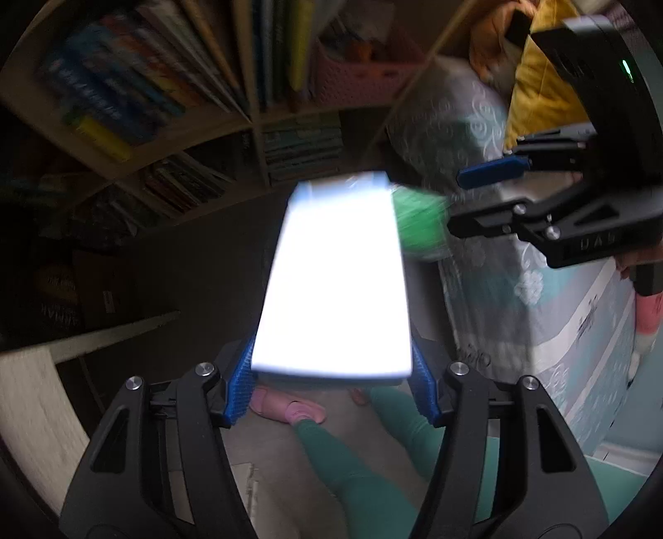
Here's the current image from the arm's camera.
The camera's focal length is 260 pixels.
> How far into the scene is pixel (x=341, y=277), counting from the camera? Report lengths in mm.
About 108 mm from the camera.
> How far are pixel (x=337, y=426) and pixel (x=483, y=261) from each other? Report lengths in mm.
Close to 692 mm.
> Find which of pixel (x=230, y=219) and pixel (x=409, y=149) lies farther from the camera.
Pixel (x=230, y=219) is the farther one.
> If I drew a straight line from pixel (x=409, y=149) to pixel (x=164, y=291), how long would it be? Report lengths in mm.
Best guess: 836 mm.
